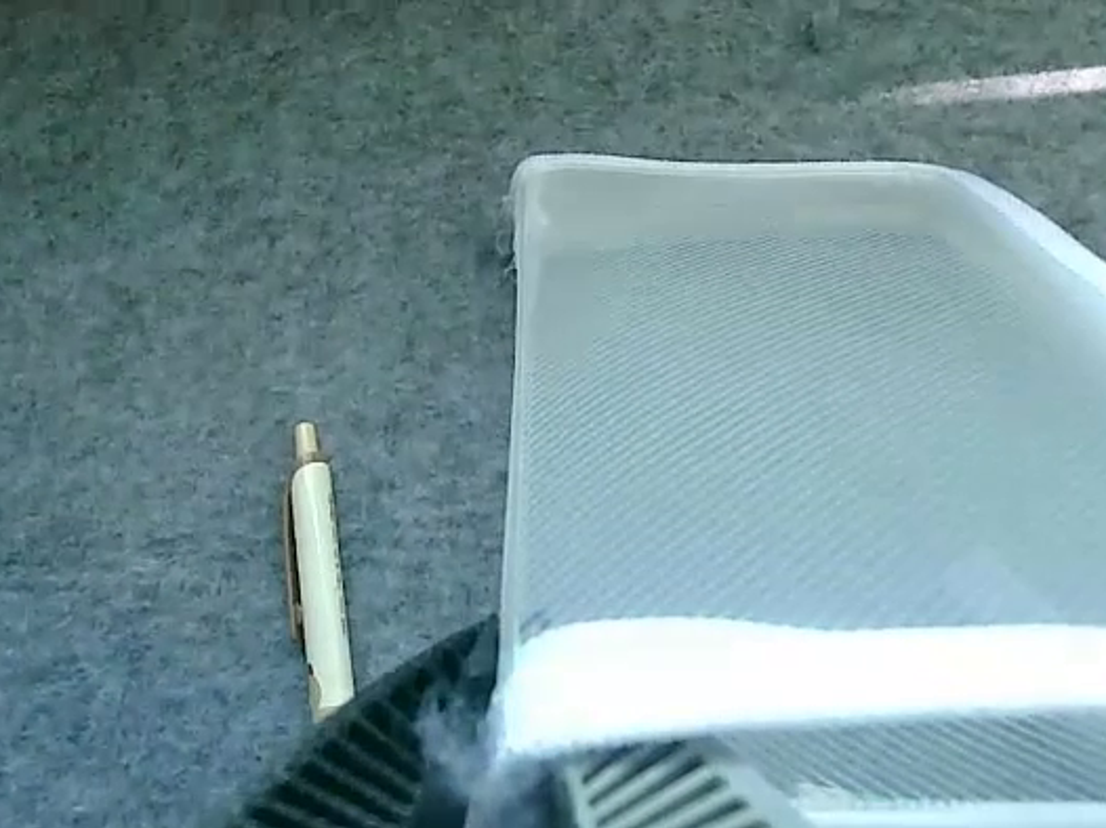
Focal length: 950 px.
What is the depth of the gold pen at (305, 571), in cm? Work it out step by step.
Actual span ≈ 1.4 cm
Opposite edges: (286, 574), (340, 568)
Span in the image = √((340 - 286)² + (574 - 568)²) = 54 px
Distance = focal length × actual span / span in the image = 950 × 1.4 / 54 = 24.6 cm
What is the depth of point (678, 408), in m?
0.237
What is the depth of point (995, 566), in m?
0.218
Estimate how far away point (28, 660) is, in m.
0.238
